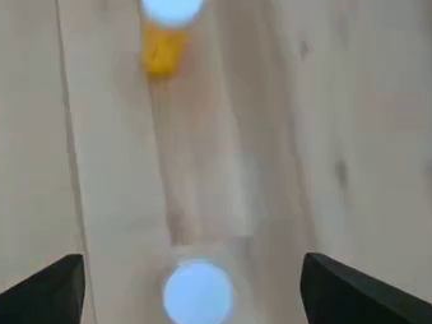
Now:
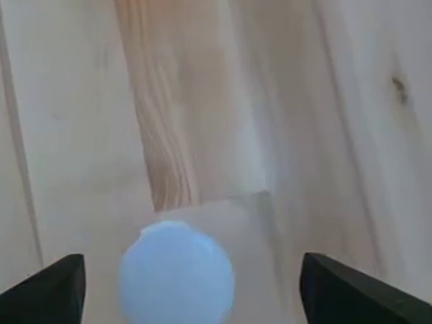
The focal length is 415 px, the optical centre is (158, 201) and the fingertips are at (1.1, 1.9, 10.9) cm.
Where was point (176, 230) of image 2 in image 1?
[186, 260]
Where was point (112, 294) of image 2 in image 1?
[137, 311]
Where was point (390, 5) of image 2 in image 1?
[339, 114]
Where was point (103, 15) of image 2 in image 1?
[142, 109]
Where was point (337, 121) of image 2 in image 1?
[298, 191]
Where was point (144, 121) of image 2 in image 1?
[166, 182]
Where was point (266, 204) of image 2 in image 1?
[248, 246]
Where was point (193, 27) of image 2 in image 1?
[202, 120]
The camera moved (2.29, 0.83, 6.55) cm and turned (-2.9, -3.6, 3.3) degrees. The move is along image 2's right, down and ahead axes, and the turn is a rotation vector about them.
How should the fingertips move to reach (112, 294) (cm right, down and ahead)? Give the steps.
Same point in image 1: (137, 311)
Lens distortion: small
Without the rotation = (137, 311) rotated by (2.9, 3.6, -3.3) degrees = (169, 289)
Shift in x = 169 - 112 = 57 px
Pixels from centre = 169 - 158 = 11 px
Depth = (focal length · move right - pixels from centre · move ahead) / shift = (415 · 2.29 - 11 · 6.55) / 57 = (950.35 - 72.05) / 57 = 878.3 / 57 = 15.4 cm
Right of the camera = (x - centre x) · depth / focal length = (112 - 158) · 15.4 / 415 = -1.7 cm
Down from the camera = (y - centre y) · depth / focal length = (294 - 201) · 15.4 / 415 = 3.5 cm
From the fingertips = (right, down, depth) - fingertips = (-1.7, 3.5, 15.4) - (1.1, 1.9, 10.9) = (-2.8, 1.6, 4.5) cm
Would the fingertips close on that exact spot? no
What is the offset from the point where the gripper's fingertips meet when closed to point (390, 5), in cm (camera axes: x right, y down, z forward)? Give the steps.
Same point in image 1: (339, 114)
Lens distortion: small
Without the rotation = (339, 114) rotated by (2.9, 3.6, -3.3) degrees = (367, 77)
Shift in y = 77 - 5 = 72 px
Pixels from centre = 77 - 201 = -124 px
Depth = (focal length · move down - pixels from centre · move ahead) / shift = (415 · 0.83 - (-124) · 6.55) / 72 = (344.45 - (-812.2)) / 72 = 1156.65 / 72 = 16.1 cm
Right of the camera = (x - centre x) · depth / focal length = (390 - 158) · 16.1 / 415 = 9.0 cm
Down from the camera = (y - centre y) · depth / focal length = (5 - 201) · 16.1 / 415 = -7.6 cm
From the fingertips = (right, down, depth) - fingertips = (9.0, -7.6, 16.1) - (1.1, 1.9, 10.9) = (7.9, -9.5, 5.2) cm
Would the fingertips close on that exact spot? no
